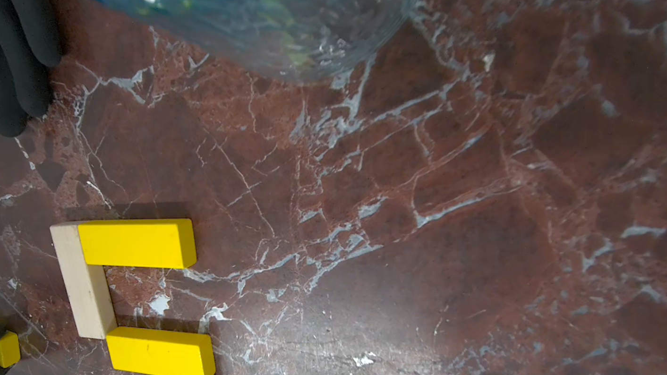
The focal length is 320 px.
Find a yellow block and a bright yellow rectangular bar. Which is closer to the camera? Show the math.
Yellow block: at (118, 242), depth ≈ 22.7 cm
Bright yellow rectangular bar: at (1, 354), depth ≈ 31.5 cm
Comparison: 22.7 < 31.5
Answer: yellow block
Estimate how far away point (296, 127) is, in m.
0.182
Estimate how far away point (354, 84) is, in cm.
16.8
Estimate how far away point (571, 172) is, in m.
0.147
